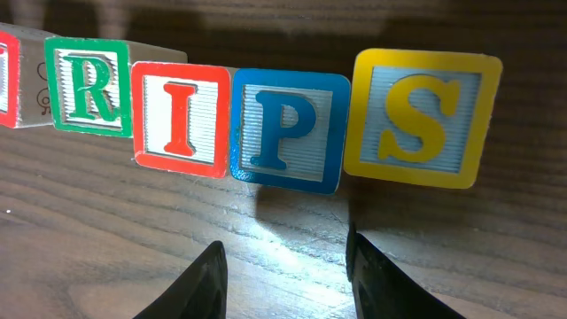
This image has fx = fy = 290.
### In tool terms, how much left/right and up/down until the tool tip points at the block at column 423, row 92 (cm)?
3.2 to the right, then 5.8 up

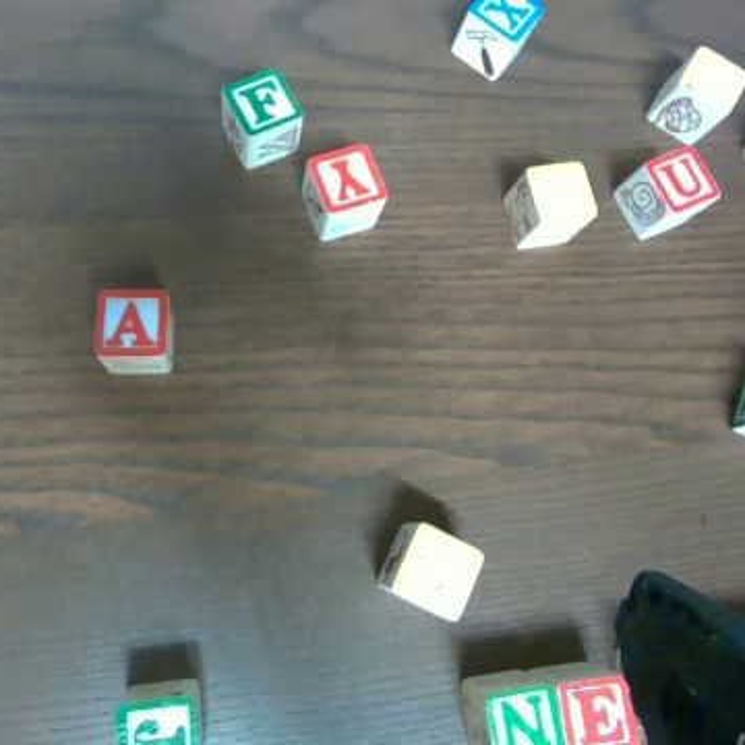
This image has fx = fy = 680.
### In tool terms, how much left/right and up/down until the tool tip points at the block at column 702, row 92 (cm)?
21.2 to the right, then 5.2 up

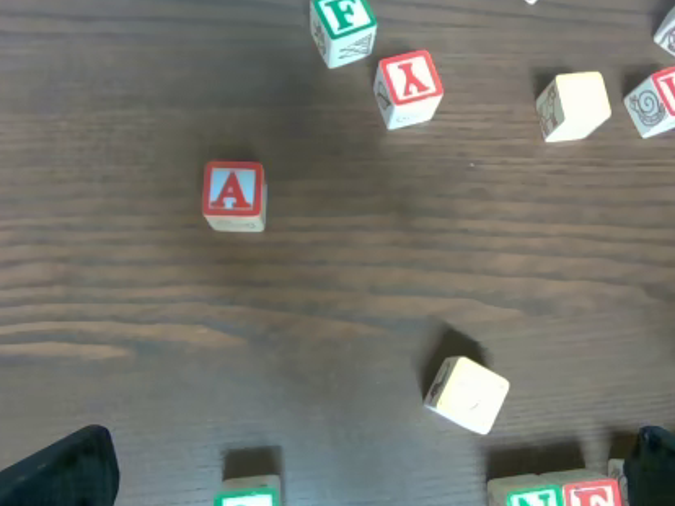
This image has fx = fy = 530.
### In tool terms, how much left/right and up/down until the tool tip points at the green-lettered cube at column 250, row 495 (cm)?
5.5 to the left, then 13.3 down

